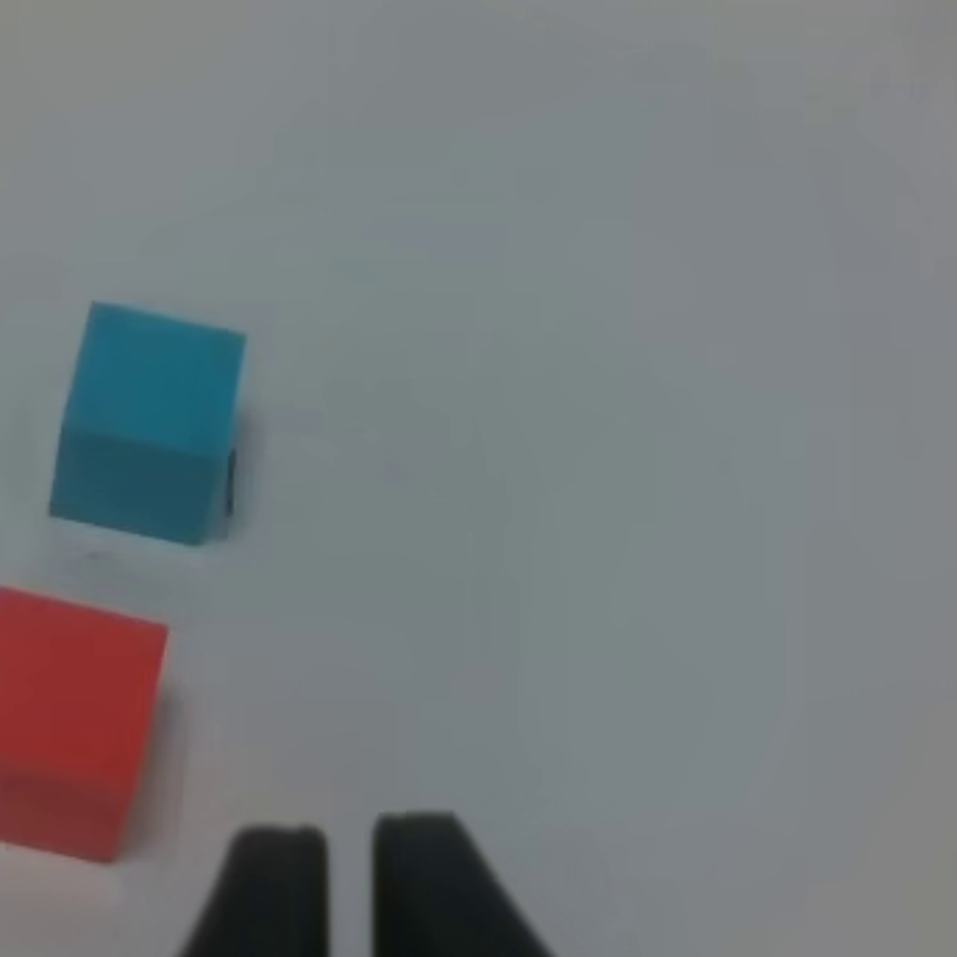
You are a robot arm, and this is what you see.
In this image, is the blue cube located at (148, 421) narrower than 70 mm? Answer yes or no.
Yes.
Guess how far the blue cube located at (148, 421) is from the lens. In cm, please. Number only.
41.1
